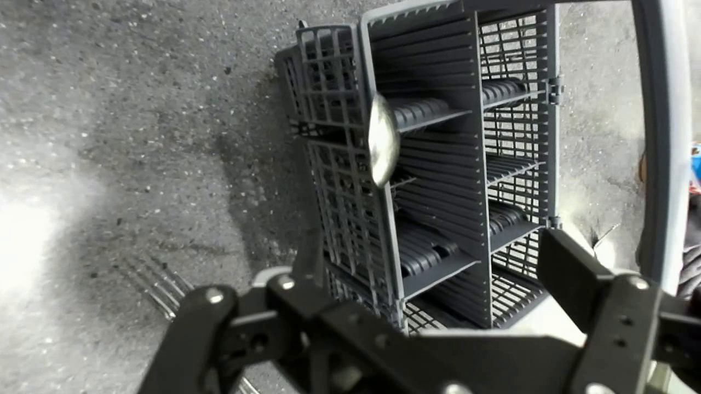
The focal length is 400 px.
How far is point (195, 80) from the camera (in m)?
0.262
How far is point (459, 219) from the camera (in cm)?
27.3
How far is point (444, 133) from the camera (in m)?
0.261
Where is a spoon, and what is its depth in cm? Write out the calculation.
Pixel: (382, 139)
Endpoints: (384, 98), (384, 184)
Span in the image = 184 - 98 = 86 px
Actual span ≈ 3.9 cm
Depth = focal length × actual span / span in the image = 400 × 3.9 / 86 = 18.1 cm
